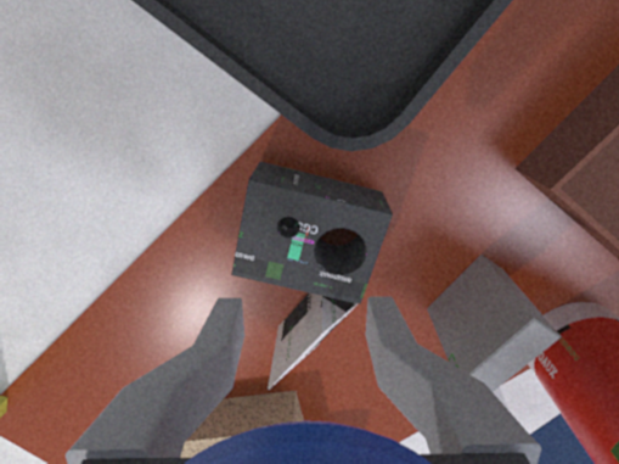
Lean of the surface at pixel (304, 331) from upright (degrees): 0
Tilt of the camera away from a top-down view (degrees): 24
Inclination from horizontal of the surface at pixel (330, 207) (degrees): 1
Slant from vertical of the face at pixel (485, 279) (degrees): 0
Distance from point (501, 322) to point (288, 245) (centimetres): 11.1
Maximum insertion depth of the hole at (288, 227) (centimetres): 1.3
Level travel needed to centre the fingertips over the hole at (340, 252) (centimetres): 1.6
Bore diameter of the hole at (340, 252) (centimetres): 2.7
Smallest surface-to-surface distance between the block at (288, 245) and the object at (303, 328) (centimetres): 0.9
